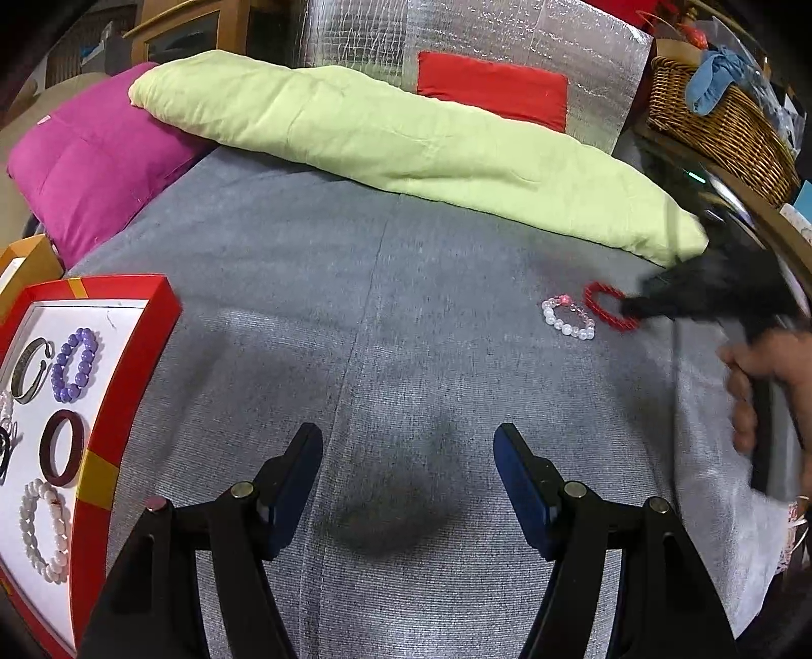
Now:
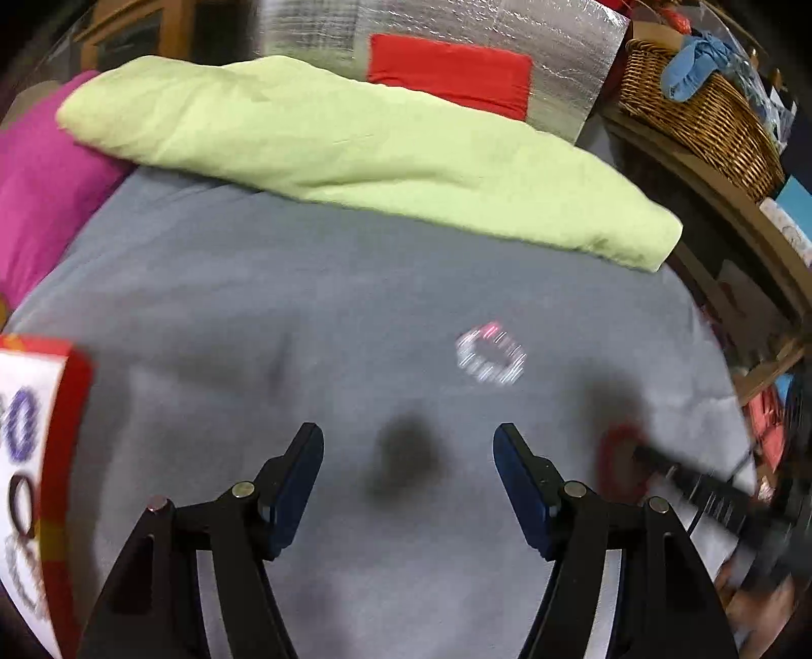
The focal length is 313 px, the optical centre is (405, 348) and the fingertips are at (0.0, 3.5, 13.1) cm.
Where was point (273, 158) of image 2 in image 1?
[359, 150]
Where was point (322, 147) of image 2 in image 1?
[404, 143]
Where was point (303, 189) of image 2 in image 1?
[385, 180]
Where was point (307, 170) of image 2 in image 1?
[392, 162]
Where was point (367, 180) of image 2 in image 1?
[443, 176]
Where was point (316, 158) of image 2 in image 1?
[398, 153]
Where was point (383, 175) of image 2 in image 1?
[458, 173]
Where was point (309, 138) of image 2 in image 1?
[388, 135]
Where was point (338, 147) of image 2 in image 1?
[416, 145]
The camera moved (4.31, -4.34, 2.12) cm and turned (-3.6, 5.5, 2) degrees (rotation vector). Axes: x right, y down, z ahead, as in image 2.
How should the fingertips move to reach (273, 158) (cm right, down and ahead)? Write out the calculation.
Same point in image 1: (359, 150)
Lens distortion: too large to triangulate
Depth by eye ≈ 23.4 cm
Right of the camera ≈ -12.4 cm
Down from the camera ≈ -17.8 cm
Offset = (right, down, depth) - fingertips = (-12.4, -17.8, 23.4) - (0.0, 3.5, 13.1) = (-12.4, -21.3, 10.3) cm
Between the fingers? no
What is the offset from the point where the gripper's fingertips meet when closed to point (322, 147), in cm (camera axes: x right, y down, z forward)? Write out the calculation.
Same point in image 1: (404, 143)
Lens distortion: too large to triangulate
Depth by eye ≈ 23.7 cm
Right of the camera ≈ -7.7 cm
Down from the camera ≈ -18.6 cm
Offset = (right, down, depth) - fingertips = (-7.7, -18.6, 23.7) - (0.0, 3.5, 13.1) = (-7.7, -22.1, 10.6) cm
Between the fingers? no
